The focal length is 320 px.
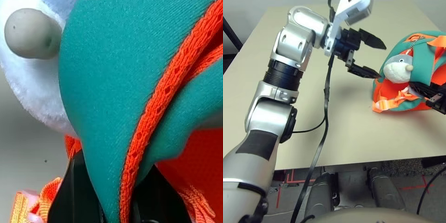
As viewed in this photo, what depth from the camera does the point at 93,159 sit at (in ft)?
0.289

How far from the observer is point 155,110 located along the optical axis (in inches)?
2.90

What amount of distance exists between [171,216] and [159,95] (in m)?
0.035

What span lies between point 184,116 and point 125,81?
0.65 inches

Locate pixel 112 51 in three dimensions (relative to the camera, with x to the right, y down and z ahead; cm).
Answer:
(0.0, -1.5, 8.0)

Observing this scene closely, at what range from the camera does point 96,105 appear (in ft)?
0.276

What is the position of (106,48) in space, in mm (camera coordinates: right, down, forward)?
(-1, -16, 81)

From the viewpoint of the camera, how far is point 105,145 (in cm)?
8.3

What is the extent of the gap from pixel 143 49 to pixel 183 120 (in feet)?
0.063

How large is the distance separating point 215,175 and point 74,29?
0.437 feet

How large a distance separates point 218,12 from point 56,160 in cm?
27.0

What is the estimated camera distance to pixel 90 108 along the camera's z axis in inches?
3.40

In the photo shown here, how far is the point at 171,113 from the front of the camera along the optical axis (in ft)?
0.251

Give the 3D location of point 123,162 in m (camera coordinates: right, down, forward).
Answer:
(0.003, 0.013, 0.080)

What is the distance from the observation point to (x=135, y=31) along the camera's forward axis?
76 mm

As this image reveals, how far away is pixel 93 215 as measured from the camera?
3.32 inches

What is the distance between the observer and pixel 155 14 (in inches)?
2.91
